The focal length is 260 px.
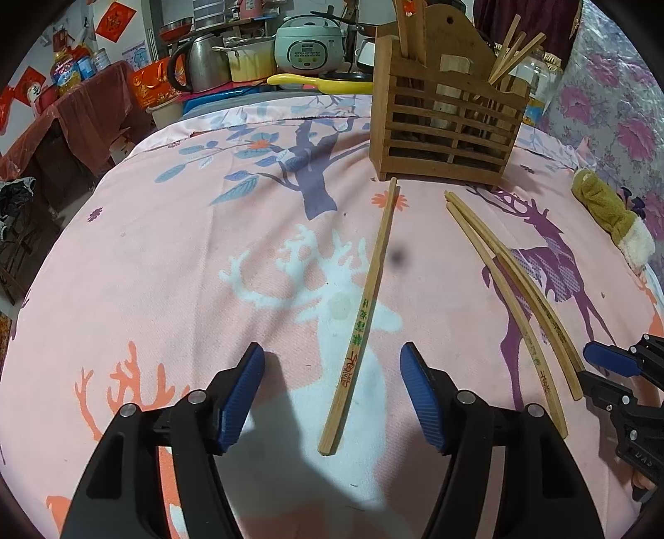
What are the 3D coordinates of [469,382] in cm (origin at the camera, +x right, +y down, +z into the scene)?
(7.2, 5.3, 11.4)

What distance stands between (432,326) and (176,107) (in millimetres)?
1883

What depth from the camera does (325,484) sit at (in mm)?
85

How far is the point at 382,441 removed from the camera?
0.098 metres

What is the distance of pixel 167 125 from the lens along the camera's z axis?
1208 mm

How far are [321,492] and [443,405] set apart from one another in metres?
0.066

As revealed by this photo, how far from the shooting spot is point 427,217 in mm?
189

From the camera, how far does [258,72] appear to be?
0.579m

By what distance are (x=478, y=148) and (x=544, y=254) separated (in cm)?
12.0

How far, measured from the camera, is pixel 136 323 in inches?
4.90

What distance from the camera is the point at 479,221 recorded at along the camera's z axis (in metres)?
0.188

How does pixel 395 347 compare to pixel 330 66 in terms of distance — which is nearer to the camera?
pixel 395 347

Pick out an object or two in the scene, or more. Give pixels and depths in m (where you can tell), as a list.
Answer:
- slatted wooden utensil holder [446,125]: 0.180 m
- kettle [203,62]
- pink deer-print cloth [208,257]: 0.156 m

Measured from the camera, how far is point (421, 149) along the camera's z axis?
0.198m

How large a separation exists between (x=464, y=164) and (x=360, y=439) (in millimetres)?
247

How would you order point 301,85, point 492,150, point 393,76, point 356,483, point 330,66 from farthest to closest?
point 330,66 > point 301,85 > point 492,150 > point 393,76 > point 356,483

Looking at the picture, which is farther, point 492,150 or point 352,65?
point 352,65

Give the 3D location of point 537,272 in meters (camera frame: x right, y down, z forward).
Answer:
(0.167, -0.008, 0.160)
